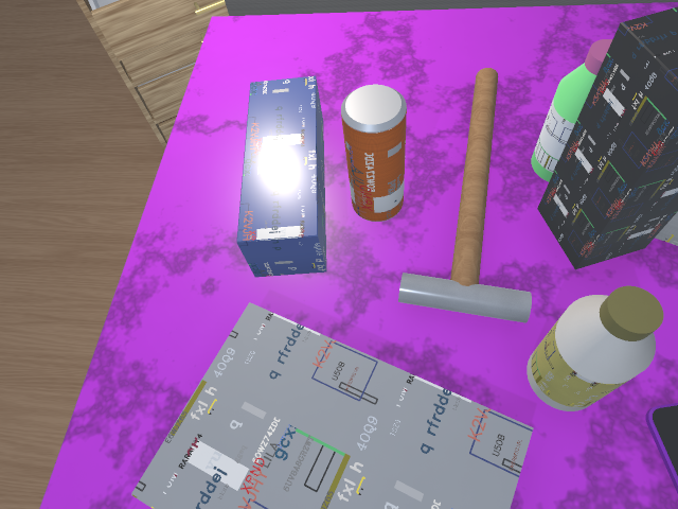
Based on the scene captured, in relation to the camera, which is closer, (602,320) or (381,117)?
(602,320)

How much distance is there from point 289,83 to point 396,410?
343 millimetres

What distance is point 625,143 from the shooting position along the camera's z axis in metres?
0.333

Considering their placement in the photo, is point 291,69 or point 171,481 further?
point 291,69

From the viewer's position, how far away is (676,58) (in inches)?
11.20

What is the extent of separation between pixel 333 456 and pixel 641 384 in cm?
25.4

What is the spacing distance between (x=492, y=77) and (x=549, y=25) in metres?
0.150

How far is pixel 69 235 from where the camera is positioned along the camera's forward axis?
1294 millimetres

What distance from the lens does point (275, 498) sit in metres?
0.343

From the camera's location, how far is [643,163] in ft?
1.055

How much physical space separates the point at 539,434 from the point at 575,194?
0.649ft

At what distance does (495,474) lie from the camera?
337 mm

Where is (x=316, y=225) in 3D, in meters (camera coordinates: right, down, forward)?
(-0.020, -0.025, 0.416)

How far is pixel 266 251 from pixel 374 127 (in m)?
0.144

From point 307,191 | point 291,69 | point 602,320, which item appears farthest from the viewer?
point 291,69

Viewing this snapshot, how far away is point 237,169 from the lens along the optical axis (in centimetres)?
54.4

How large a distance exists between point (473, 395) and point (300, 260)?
0.189 m

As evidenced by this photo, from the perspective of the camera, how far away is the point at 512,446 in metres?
0.345

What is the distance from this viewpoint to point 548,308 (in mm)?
429

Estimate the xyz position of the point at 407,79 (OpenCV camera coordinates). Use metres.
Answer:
(0.083, -0.214, 0.591)

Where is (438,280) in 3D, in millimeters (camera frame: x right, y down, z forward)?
(87, 23, 426)

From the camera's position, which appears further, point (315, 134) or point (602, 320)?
point (315, 134)

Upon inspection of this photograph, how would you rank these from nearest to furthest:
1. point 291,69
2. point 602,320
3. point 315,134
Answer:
point 602,320 → point 315,134 → point 291,69
